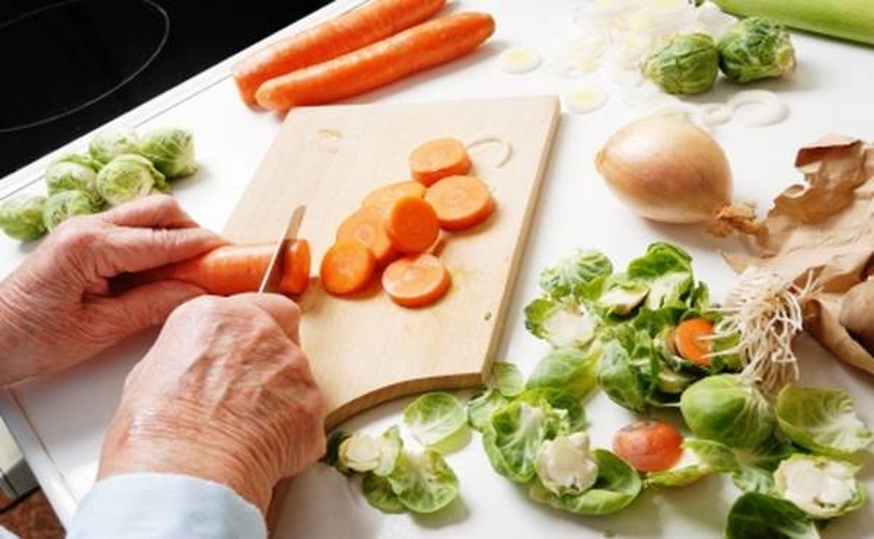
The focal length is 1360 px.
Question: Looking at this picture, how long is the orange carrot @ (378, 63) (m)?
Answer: 0.185 m

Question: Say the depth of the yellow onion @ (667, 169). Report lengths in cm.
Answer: 78.8 cm

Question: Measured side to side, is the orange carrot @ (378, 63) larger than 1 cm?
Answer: yes

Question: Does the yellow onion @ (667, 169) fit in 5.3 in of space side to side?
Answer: yes

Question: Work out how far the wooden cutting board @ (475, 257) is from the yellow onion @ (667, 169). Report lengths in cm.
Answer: 12.4 cm

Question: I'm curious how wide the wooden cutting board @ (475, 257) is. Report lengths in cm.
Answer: 19.1 cm

